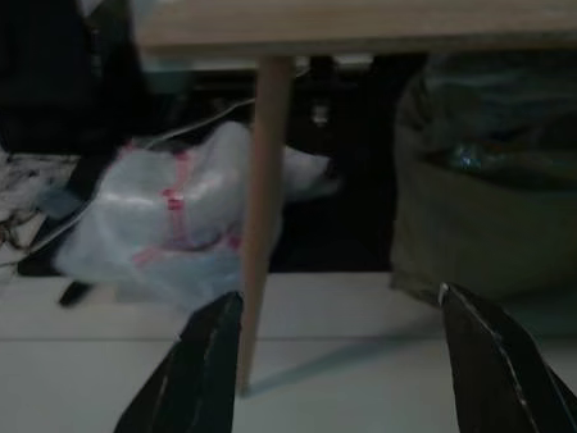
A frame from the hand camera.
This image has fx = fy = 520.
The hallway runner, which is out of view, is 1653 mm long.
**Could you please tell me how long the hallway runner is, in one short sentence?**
The hallway runner is 1653 mm long.

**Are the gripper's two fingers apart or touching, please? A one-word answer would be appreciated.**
Apart

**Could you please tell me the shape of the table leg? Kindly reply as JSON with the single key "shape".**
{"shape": "long, slender and tapered"}

**Who's farther from the camera here, point column 491, row 71 or point column 153, row 382?**
point column 491, row 71

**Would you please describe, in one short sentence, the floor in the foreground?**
The floor in the foreground is pale and smooth, with thin straight seams like those between tiles.

